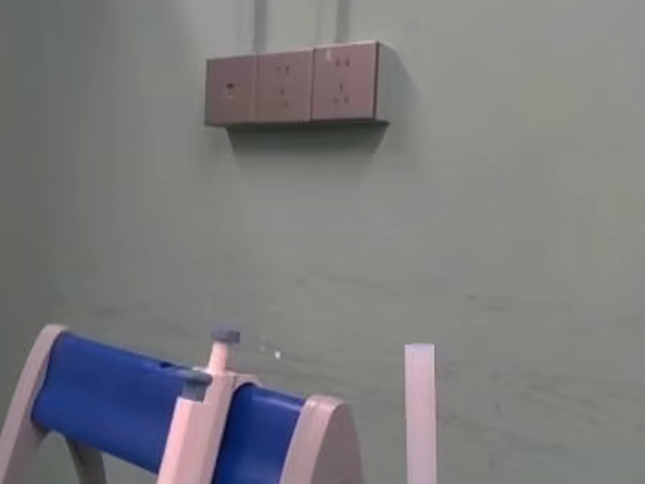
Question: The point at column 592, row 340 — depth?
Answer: Roughly 68.5 centimetres.

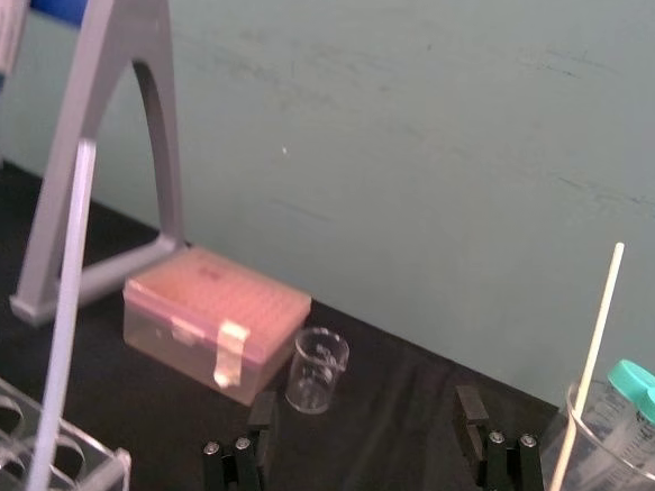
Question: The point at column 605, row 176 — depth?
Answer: Roughly 56.7 centimetres.

